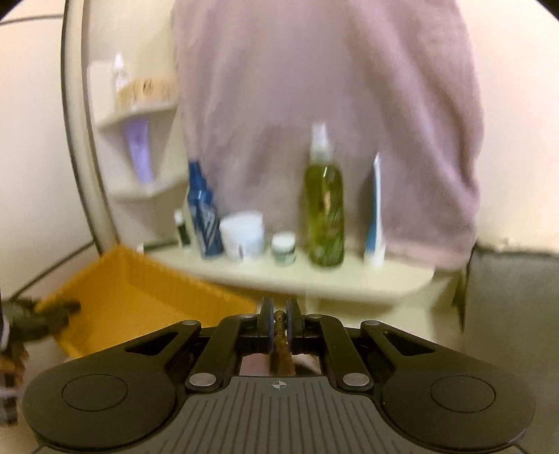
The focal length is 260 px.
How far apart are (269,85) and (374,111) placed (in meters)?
0.135

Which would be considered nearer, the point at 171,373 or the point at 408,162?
the point at 171,373

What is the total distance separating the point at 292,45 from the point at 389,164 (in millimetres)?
192

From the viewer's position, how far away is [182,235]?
0.436 metres

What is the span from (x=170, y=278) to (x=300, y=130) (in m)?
0.290

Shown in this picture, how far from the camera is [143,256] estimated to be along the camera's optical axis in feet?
1.327

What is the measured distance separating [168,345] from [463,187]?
34.7cm

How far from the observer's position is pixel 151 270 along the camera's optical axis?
1.297 ft

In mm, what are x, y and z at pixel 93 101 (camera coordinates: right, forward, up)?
(-315, 323, 243)

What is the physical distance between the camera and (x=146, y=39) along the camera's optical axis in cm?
33.5

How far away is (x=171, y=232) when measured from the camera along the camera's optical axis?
51.0 centimetres

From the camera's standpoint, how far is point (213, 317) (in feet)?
1.249

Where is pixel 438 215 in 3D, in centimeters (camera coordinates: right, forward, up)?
(20.8, 29.1, 3.4)

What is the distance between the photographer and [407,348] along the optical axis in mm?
69

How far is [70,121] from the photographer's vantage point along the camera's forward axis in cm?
43.7

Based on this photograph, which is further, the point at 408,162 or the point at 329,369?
the point at 408,162

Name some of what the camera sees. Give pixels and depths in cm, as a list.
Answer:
- cream shelf [314,276]: 33.0 cm
- blue spray bottle [204,224]: 38.4 cm
- green bottle [324,217]: 30.9 cm
- tray [140,297]: 40.9 cm
- white jar [243,236]: 35.7 cm
- mauve towel [314,87]: 27.9 cm

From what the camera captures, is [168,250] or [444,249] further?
[168,250]
